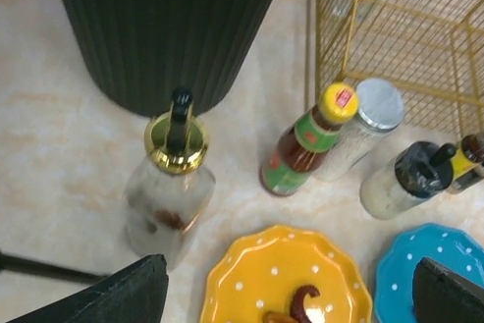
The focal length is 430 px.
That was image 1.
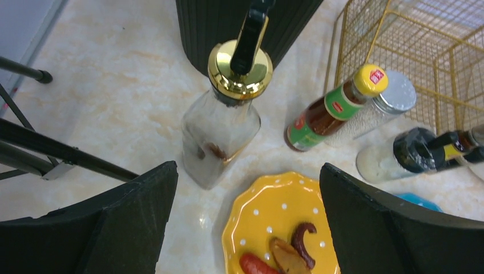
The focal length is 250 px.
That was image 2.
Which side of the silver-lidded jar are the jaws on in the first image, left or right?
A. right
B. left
B
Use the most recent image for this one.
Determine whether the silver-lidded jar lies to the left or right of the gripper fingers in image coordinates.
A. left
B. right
B
